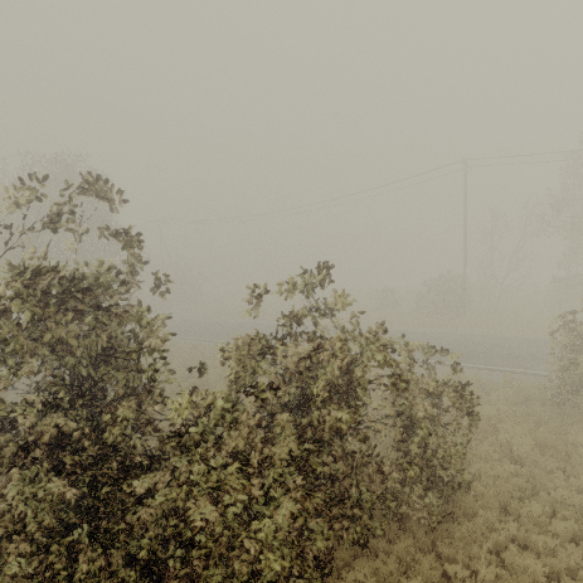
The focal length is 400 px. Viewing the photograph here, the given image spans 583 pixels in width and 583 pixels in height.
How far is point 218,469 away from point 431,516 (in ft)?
17.7

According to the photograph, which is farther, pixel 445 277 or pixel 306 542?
pixel 445 277

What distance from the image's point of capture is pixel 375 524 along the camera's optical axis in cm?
658

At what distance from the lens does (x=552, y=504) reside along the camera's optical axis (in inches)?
346

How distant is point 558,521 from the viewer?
25.4ft

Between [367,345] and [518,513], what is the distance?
647cm

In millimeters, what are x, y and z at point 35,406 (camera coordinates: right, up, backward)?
(-3562, -1635, -5605)

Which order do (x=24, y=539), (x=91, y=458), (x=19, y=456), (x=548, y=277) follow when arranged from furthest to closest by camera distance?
(x=548, y=277) → (x=91, y=458) → (x=19, y=456) → (x=24, y=539)

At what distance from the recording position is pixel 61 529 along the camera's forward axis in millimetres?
5542

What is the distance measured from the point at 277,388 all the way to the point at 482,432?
34.8ft

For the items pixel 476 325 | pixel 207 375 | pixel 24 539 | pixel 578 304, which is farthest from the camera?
pixel 578 304

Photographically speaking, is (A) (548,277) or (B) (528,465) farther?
(A) (548,277)

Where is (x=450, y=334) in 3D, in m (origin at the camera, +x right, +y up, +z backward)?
(10.46, -2.96, -26.02)

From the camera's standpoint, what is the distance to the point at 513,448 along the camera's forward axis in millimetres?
11342

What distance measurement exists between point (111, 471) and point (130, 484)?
0.35 meters

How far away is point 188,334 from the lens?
112 feet

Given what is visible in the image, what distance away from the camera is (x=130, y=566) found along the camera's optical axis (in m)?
5.62

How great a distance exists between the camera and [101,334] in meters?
6.84

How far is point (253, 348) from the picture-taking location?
6921 mm

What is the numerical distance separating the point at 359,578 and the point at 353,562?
0.79 m

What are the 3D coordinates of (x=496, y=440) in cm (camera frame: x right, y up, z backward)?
(648, -473, -1213)

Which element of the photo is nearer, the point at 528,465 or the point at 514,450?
the point at 528,465

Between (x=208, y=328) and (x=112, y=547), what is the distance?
31.4m
